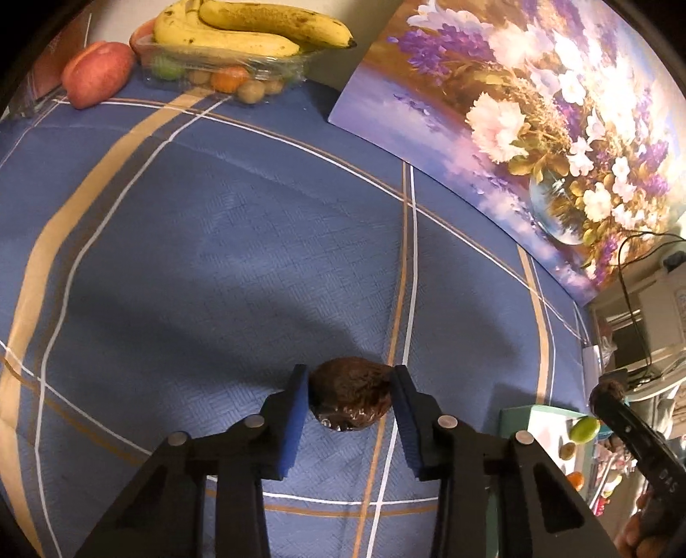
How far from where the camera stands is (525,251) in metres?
0.31

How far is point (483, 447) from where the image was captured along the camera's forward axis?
0.07m

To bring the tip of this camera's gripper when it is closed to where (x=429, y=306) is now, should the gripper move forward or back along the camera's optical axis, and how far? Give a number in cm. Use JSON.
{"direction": "forward", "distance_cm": 5.0}

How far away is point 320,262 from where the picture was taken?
153mm

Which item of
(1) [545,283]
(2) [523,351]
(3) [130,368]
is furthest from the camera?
(1) [545,283]

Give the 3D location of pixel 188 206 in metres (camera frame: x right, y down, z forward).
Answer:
(-0.092, -0.055, 0.127)

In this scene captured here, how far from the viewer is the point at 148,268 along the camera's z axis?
10.7 centimetres

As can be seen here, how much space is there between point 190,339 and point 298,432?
6.8cm

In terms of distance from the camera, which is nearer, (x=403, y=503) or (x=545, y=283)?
(x=403, y=503)

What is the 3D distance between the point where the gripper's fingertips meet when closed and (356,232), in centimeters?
9.2

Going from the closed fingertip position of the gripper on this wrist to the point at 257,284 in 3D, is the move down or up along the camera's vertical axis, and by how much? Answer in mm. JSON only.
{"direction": "up", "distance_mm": 44}

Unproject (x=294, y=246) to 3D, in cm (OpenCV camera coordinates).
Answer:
(-3.0, -3.2, 15.0)

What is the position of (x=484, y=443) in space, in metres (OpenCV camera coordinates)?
(0.045, 0.046, 0.068)

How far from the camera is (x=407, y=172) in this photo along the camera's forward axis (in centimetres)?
23.5

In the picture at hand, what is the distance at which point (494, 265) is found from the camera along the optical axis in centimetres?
24.6

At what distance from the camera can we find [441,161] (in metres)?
0.24

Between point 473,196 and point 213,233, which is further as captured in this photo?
point 473,196

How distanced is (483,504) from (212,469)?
7.6 cm

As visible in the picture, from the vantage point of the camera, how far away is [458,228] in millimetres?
236

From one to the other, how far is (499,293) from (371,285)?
0.499ft

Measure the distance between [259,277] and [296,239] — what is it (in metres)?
0.03

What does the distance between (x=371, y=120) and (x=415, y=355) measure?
21.5 cm

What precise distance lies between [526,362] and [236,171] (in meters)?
0.31

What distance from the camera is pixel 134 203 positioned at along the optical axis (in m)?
0.11

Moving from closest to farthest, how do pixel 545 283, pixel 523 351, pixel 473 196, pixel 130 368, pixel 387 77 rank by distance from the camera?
pixel 130 368 → pixel 387 77 → pixel 523 351 → pixel 473 196 → pixel 545 283

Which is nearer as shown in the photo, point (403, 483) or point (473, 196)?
point (403, 483)

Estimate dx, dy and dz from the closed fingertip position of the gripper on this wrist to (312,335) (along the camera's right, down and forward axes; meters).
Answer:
(-0.018, -0.016, 0.007)
